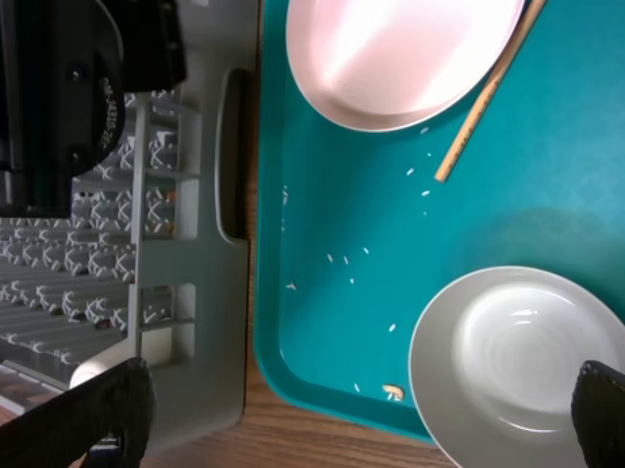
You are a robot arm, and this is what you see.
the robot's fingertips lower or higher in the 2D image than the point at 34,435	Higher
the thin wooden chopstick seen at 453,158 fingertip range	22.0 cm
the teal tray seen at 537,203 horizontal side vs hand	Right
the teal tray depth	26.7 cm
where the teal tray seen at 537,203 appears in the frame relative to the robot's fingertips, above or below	Above
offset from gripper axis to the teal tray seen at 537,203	10.6 cm right, then 2.9 cm down
